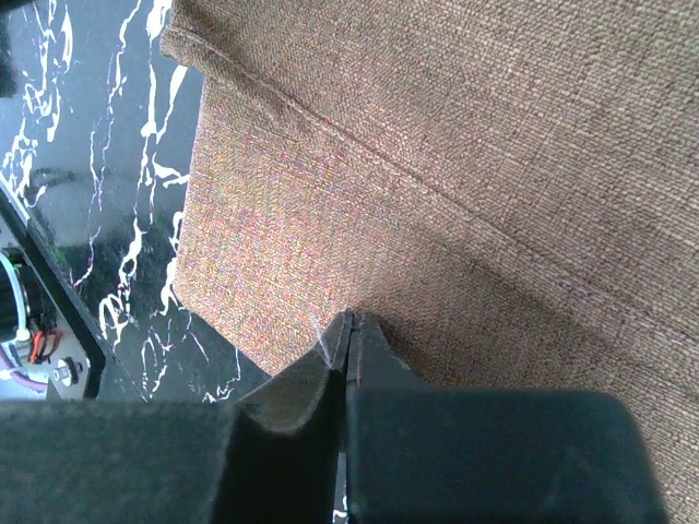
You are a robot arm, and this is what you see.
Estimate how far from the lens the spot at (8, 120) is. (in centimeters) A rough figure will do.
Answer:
33 centimeters
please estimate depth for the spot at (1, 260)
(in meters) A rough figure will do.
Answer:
0.33 meters
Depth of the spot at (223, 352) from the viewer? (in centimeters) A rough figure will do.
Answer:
21 centimeters
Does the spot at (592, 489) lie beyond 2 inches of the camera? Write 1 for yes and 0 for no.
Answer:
0
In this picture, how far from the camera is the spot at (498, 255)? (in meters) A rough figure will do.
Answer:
0.11 meters
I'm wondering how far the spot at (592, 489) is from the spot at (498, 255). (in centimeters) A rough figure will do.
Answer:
9 centimeters
